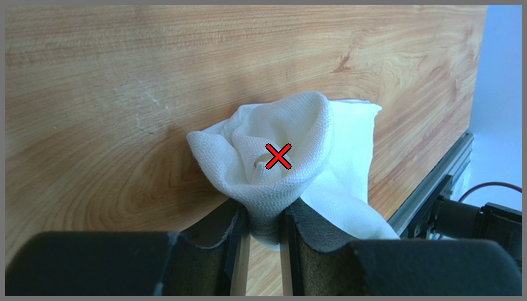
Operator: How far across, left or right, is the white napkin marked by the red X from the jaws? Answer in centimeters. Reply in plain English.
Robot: 0.6 centimeters to the right, roughly.
